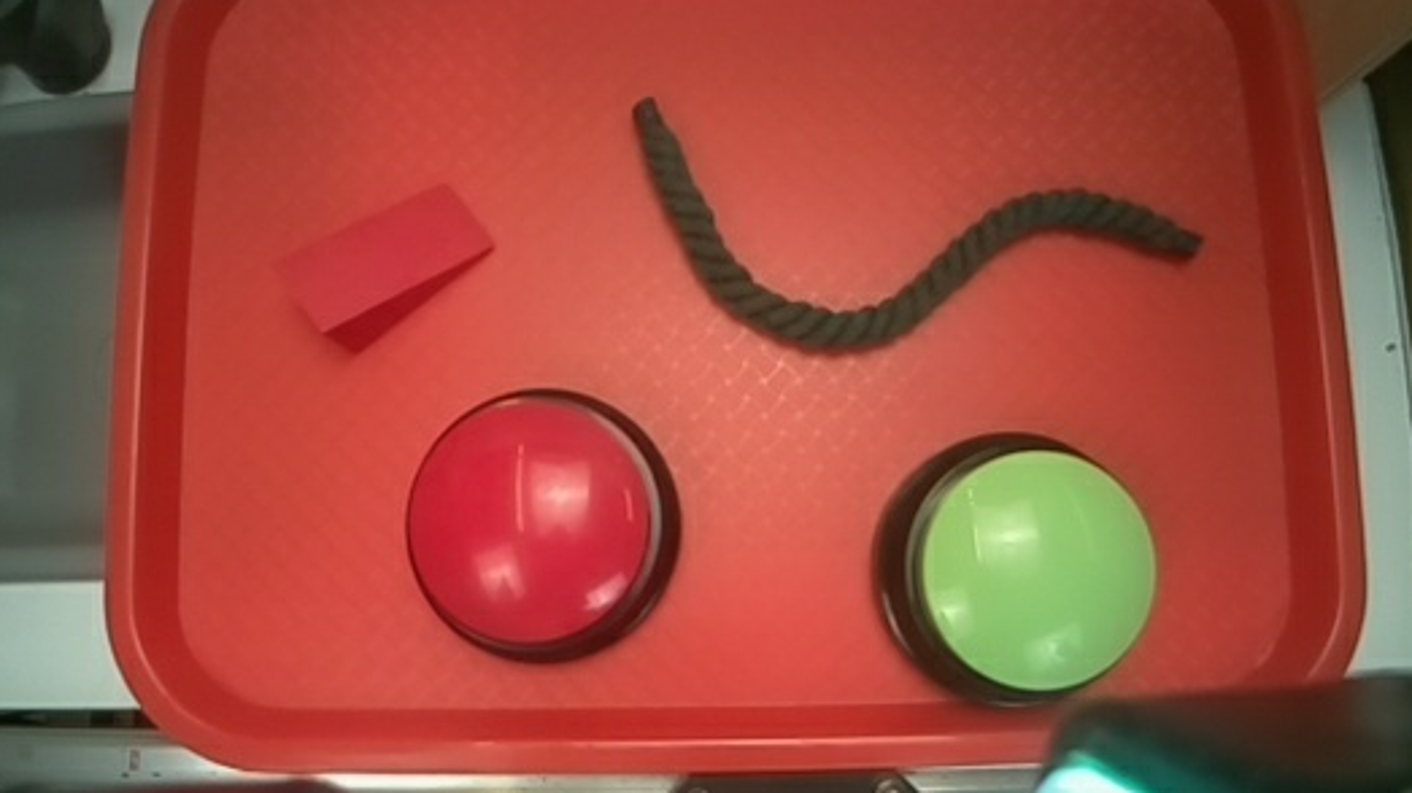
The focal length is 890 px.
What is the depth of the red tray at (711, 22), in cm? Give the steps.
True span: about 40.9 cm
Edge pixels: (120, 330), (1340, 330)
Apparent span = 1340 - 120 = 1220 px
Distance from the camera = focal length * true span / apparent span = 890 * 40.9 / 1220 = 29.8 cm
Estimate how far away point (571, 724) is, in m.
0.285
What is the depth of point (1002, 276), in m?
0.304
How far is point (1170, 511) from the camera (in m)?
0.298
